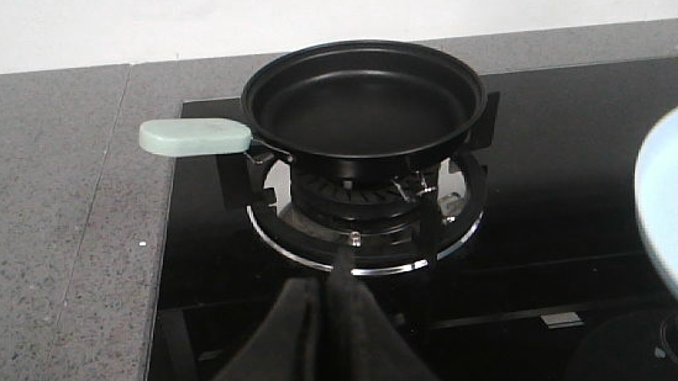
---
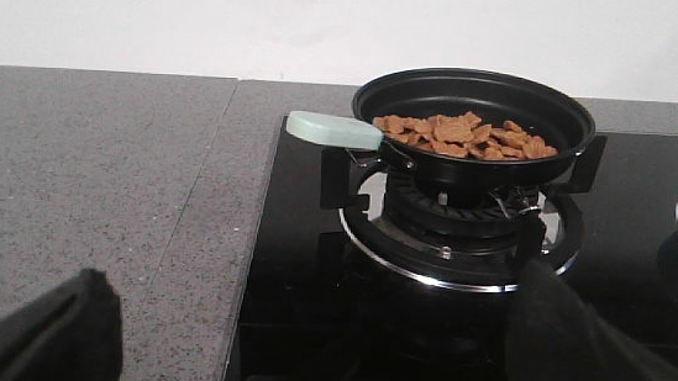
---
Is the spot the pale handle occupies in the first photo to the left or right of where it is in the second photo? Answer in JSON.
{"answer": "left"}
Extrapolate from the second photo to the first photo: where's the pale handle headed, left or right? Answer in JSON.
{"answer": "left"}
